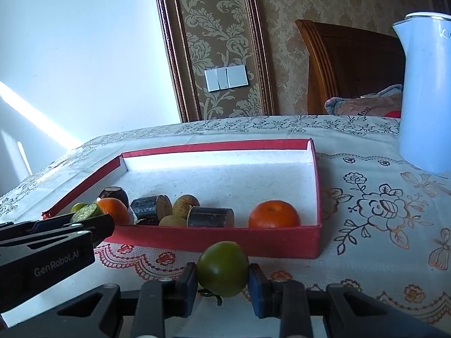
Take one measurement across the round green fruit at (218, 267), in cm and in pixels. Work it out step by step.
Physical size ≈ 3.0 cm
Opposite edges: (206, 248), (235, 295)
Apparent size = sqrt((235 - 206)^2 + (295 - 248)^2) = 55 px
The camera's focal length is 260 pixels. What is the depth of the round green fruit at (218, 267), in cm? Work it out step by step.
Depth = focal length * physical size / apparent size = 260 * 3.0 / 55 = 14.2 cm
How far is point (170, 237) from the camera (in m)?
0.220
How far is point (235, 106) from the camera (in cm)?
101.2
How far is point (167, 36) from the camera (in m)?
0.782
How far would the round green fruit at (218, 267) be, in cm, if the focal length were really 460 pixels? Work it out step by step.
Depth = focal length * physical size / apparent size = 460 * 3.0 / 55 = 25.1 cm
